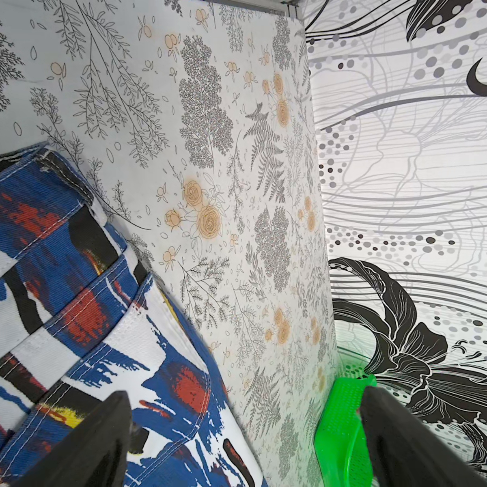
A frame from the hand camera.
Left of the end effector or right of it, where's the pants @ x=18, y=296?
left
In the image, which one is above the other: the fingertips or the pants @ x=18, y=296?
the pants @ x=18, y=296
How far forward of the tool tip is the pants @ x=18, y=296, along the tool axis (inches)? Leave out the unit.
3.1
